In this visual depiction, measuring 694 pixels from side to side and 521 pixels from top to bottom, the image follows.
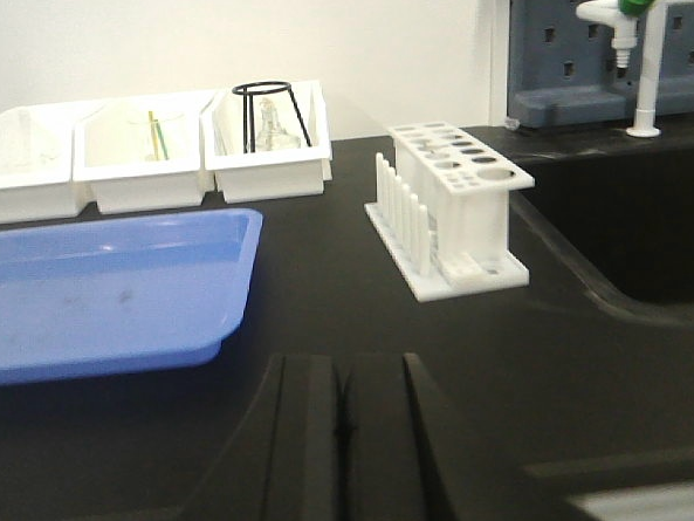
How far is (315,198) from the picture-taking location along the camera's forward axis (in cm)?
74.0

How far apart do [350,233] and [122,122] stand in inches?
17.69

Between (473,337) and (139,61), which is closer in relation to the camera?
(473,337)

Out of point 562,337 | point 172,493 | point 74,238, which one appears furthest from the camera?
point 74,238

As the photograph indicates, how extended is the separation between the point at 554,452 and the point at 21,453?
1.069ft

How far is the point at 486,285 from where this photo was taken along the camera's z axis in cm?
49.9

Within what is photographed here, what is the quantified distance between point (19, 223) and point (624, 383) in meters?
0.71

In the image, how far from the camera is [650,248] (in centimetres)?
87.5

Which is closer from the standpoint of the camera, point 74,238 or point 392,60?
point 74,238

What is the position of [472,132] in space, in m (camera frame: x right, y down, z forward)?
(0.209, -0.213, 0.963)

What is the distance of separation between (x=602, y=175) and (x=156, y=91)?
0.70 m

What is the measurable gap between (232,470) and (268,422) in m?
0.01

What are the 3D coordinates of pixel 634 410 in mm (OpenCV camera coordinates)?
(176, 92, 361)

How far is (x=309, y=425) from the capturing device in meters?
0.09

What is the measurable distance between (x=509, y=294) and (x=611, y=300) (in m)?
0.08

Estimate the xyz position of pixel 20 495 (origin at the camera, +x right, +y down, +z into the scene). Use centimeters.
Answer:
(-18.9, 13.6, 34.2)

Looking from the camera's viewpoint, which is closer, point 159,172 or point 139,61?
point 159,172

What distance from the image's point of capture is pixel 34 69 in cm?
92.4

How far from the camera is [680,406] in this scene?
0.36m

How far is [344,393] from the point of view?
10.5 centimetres

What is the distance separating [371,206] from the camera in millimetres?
682

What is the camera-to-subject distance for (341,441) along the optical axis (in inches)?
3.59

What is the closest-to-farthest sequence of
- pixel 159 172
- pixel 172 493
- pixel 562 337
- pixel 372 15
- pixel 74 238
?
pixel 172 493
pixel 562 337
pixel 74 238
pixel 159 172
pixel 372 15
